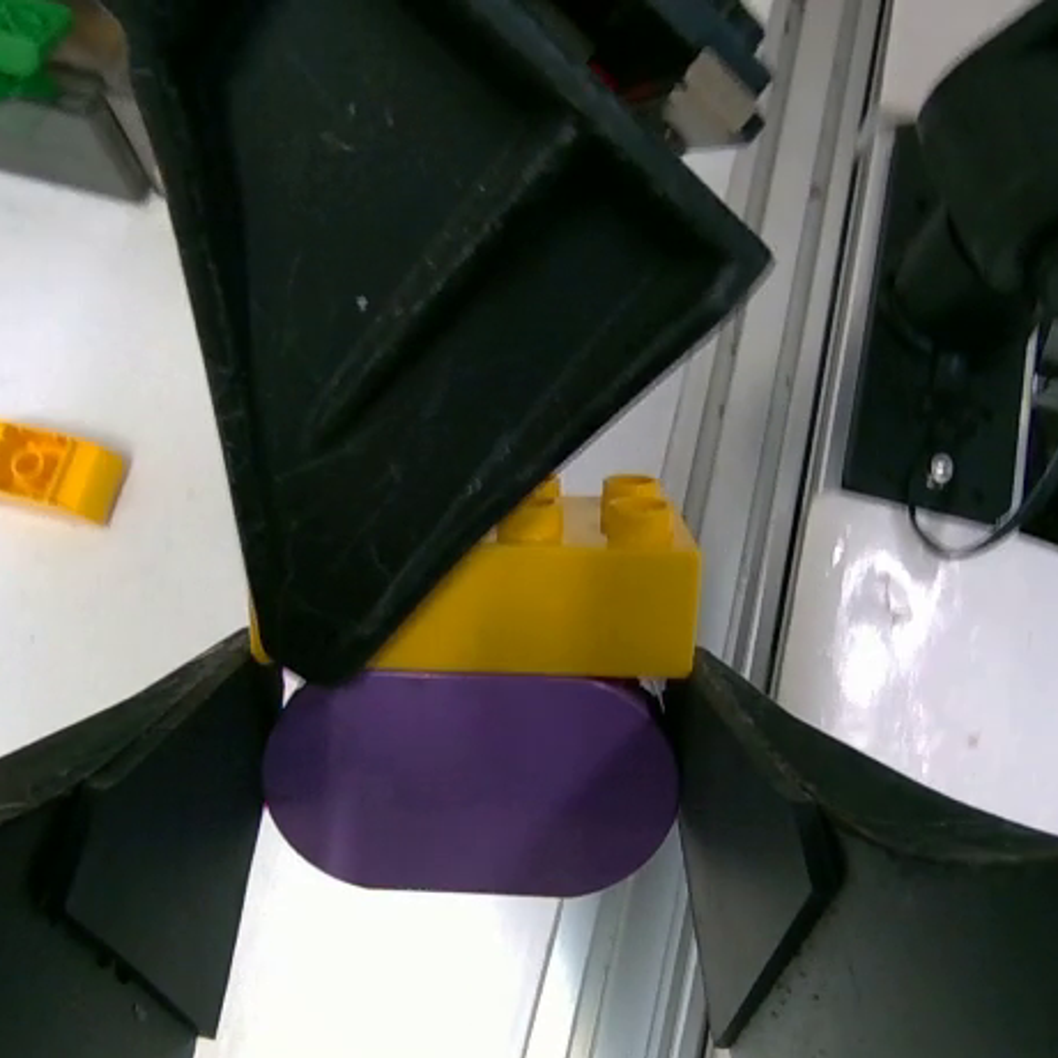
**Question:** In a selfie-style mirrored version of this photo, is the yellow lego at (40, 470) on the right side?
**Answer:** yes

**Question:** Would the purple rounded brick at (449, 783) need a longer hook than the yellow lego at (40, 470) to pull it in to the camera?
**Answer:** no

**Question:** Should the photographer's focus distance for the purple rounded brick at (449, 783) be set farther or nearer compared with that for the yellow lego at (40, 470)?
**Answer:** nearer

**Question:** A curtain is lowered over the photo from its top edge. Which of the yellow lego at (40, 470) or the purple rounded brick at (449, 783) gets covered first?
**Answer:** the yellow lego

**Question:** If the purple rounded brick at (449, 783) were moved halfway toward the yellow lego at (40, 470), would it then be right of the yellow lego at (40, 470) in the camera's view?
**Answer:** yes

